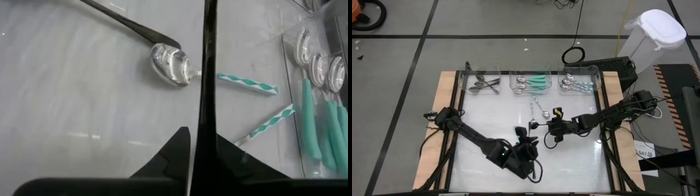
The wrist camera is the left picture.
The camera's distance to the silver spoon at <171, 63> comes out to 0.174 m.
Looking at point <257, 37> and point <118, 92>, the one further back is point <257, 37>.
From where the picture was taken, point <48, 71> is about 0.142 m away.
The distance from the camera to the teal-handled spoons at <327, 121> exceeds that to point <251, 161> by 0.218 m.
From the viewpoint of this photo, point <0, 65> is 0.129 m away.
